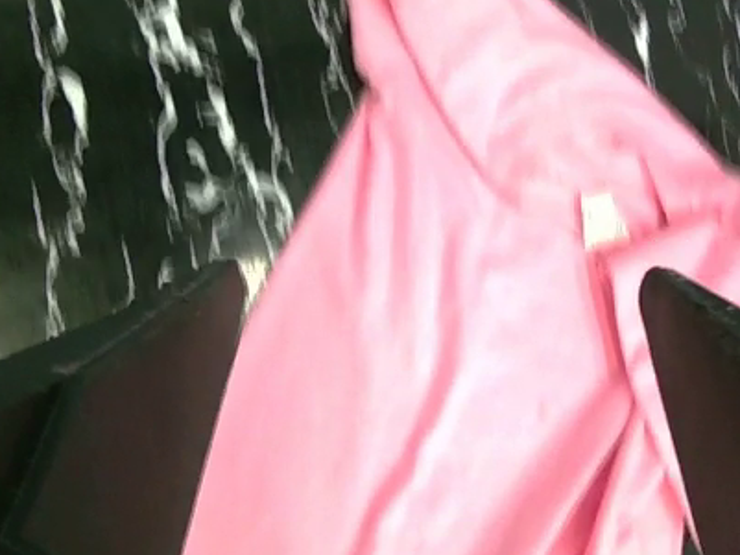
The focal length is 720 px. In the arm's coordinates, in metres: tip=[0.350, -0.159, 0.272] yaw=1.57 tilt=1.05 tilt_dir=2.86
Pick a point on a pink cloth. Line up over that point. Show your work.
Pink cloth: pixel (441, 448)
Going straight down, the gripper lands at: (226, 275)
Gap right in the picture ~ 0.130 m
Gap up in the picture ~ -0.101 m
Picture right, in the arm's axes = (cos(yaw), sin(yaw)) = (cos(1.57), sin(1.57)) = (0.001, 1.000)
Picture up, in the arm's axes = (-sin(yaw), cos(yaw)) = (-1.000, 0.001)
Move = gap right * picture right + gap up * picture up = 0.130 * (0.001, 1.000) + (-0.101) * (-1.000, 0.001) = (0.101, 0.130) m
Target = tip + move = (0.350, -0.159) + (0.101, 0.130) = (0.451, -0.029) m
Length of the move = sqrt(0.101**2 + 0.130**2) = 0.165 m
Lined up already (within 0.02 m)? 0.165 >= 0.02, so no
